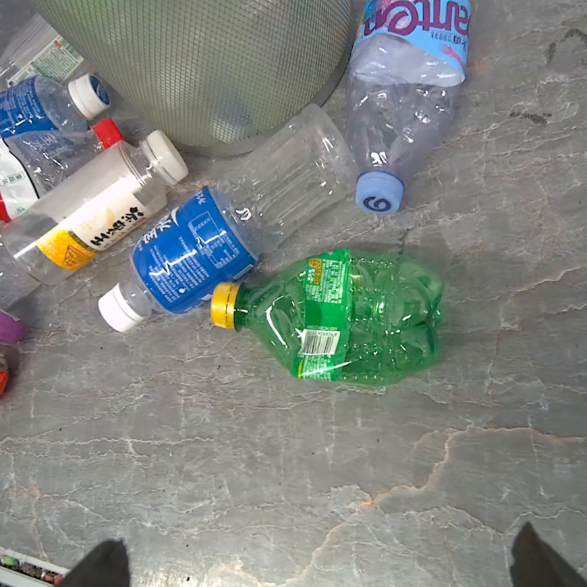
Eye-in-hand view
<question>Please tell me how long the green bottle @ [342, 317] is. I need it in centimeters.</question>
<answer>14.7 centimeters</answer>
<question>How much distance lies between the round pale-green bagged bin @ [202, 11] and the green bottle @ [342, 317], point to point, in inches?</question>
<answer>7.6 inches</answer>
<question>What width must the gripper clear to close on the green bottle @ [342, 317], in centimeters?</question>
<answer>8.0 centimeters</answer>
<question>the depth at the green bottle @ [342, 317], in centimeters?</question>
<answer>29.9 centimeters</answer>
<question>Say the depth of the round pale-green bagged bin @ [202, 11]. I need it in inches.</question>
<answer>10.6 inches</answer>
